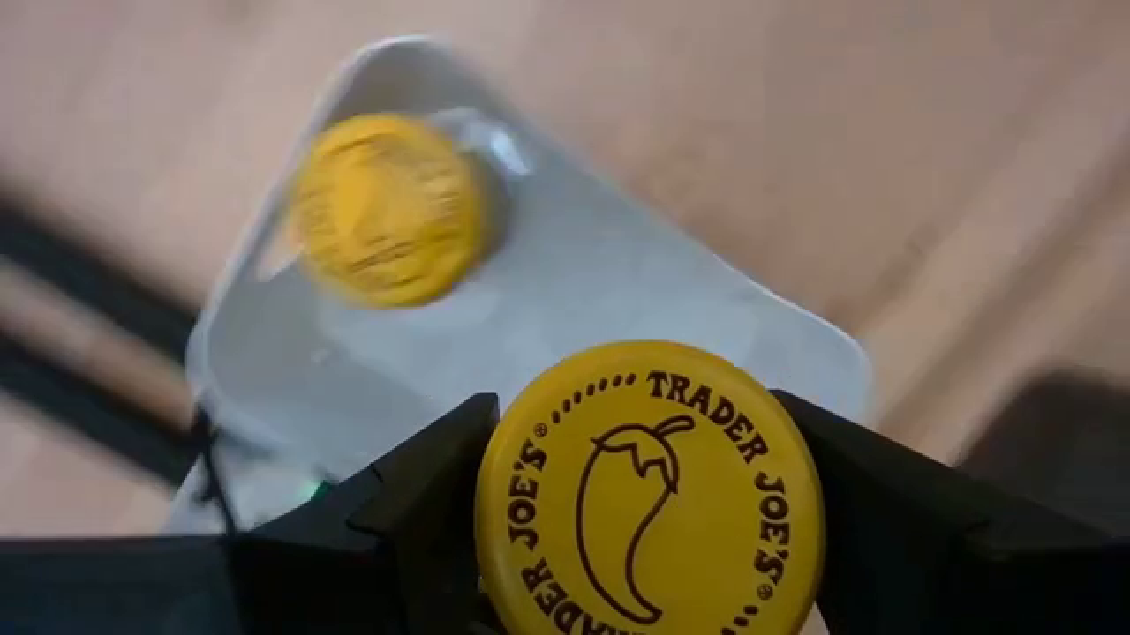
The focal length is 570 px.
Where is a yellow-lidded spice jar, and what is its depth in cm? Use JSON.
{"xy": [645, 494], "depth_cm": 7.5}
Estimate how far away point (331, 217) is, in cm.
13.9
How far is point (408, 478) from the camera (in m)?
0.070
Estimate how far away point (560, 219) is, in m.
0.252
